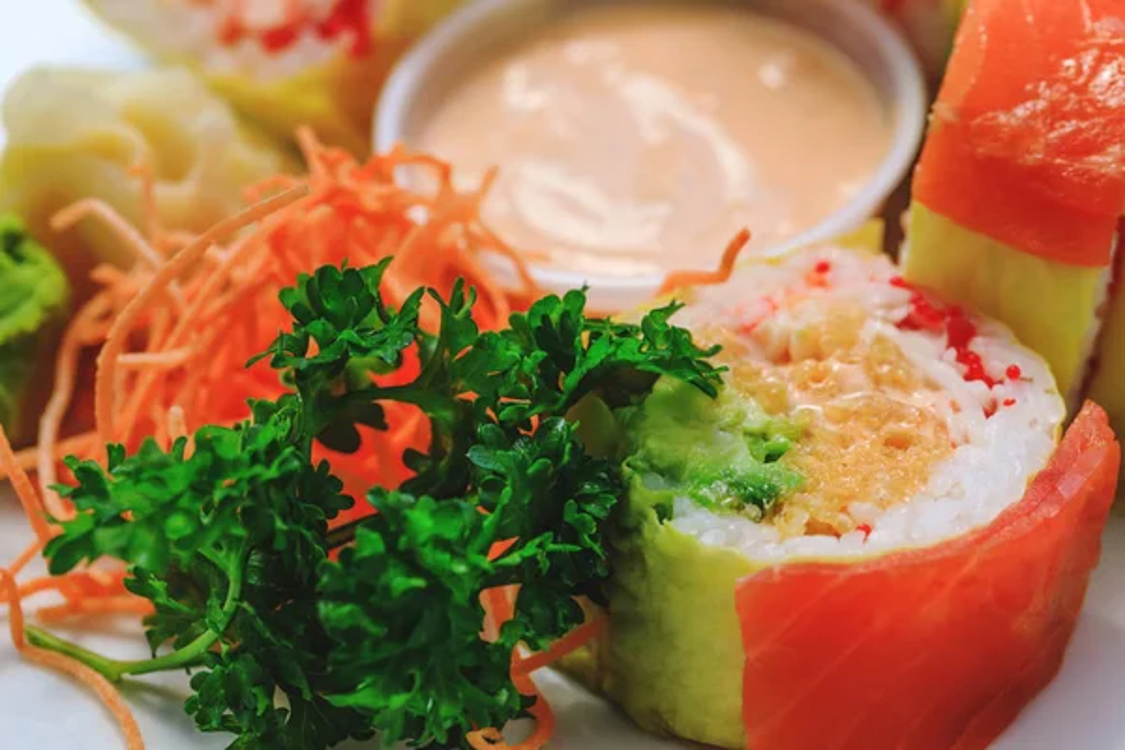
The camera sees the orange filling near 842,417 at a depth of 21 centimetres.
